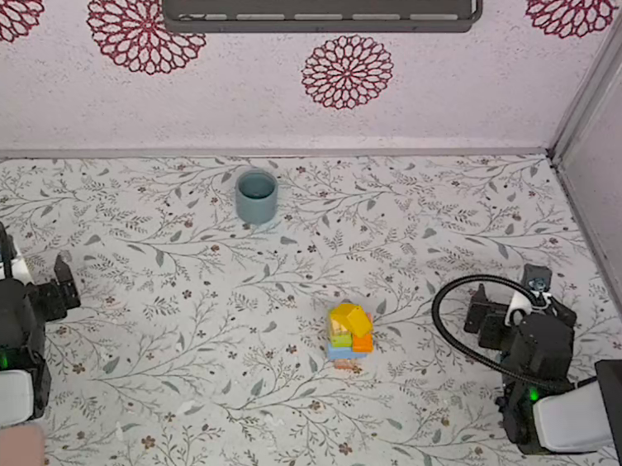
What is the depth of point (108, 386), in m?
0.932
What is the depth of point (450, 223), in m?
1.135
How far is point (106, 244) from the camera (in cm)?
110.3
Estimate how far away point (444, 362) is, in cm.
95.6
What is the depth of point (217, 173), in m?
1.218
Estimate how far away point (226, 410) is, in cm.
90.5
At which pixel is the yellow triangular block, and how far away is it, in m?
(352, 319), 0.883 m
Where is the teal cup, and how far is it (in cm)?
(256, 192), 111.6 cm
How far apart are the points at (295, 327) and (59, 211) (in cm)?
49.4
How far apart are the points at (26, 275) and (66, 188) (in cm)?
38.2
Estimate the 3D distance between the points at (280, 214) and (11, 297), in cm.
54.8
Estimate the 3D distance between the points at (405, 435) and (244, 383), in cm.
24.3
